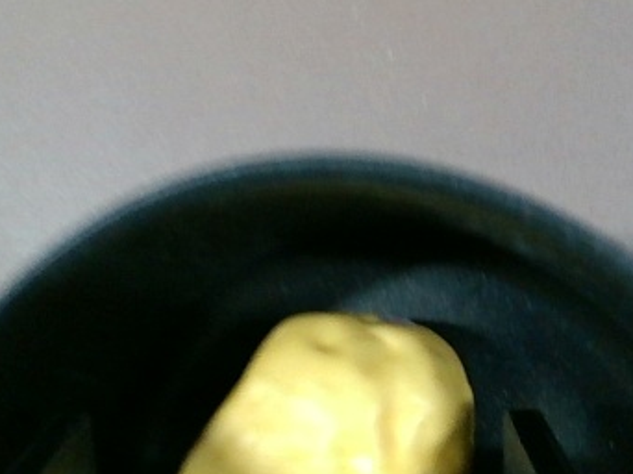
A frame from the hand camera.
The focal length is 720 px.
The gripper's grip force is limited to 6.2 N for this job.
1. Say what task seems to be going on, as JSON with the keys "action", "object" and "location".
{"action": "picking up or placing", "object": "yellow lumpy object", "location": "dark round pan or bowl"}
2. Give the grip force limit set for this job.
6.2 N
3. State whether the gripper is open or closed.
The gripper appears to be open.
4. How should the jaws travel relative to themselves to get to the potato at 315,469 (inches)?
right 0.2 in, down 0.1 in, back 0.6 in
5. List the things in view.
Yellow lumpy object, dark round pan or bowl, pale surface, gripper fingertips
